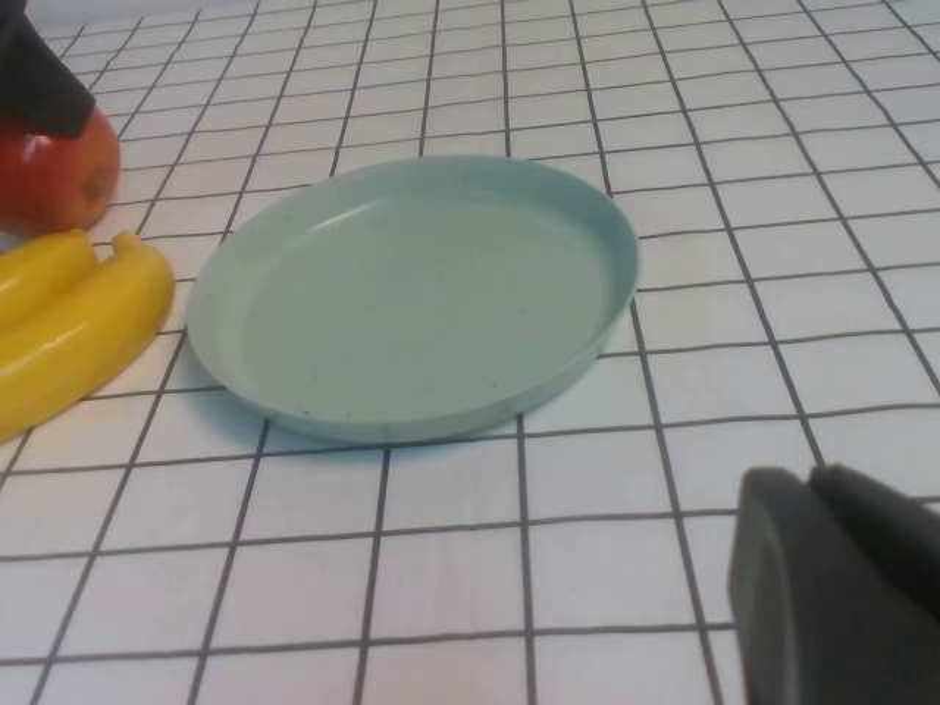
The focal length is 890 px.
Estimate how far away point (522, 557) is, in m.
0.28
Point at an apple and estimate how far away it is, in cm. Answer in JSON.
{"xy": [56, 179], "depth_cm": 42.7}
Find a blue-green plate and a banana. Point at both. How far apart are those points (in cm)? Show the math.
Blue-green plate: pixel (416, 300), depth ≈ 38.6 cm
Banana: pixel (74, 345), depth ≈ 35.7 cm
Offset in the image plane ≈ 13.6 cm
Depth offset = 38.6 - 35.7 = 2.9 cm
Total distance = √(offset in the image plane² + depth offset²) = √(13.6² + 2.9²) = 13.9 cm
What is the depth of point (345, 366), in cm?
35.9
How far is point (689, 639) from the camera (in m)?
0.25
